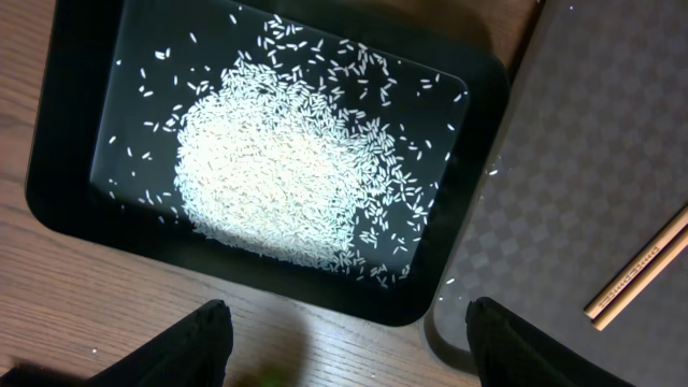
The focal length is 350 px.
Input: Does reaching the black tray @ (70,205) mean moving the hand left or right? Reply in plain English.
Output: To line up with the black tray @ (70,205), the gripper must shift left.
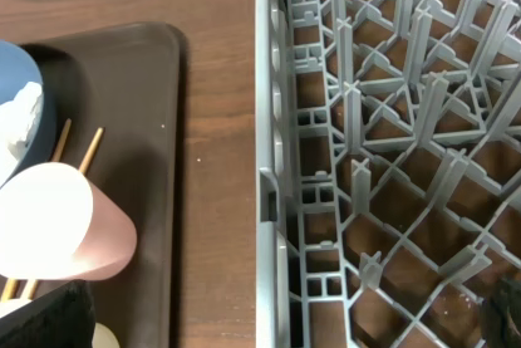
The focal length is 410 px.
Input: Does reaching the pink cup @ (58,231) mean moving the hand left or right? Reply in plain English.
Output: To line up with the pink cup @ (58,231), the gripper must shift left.
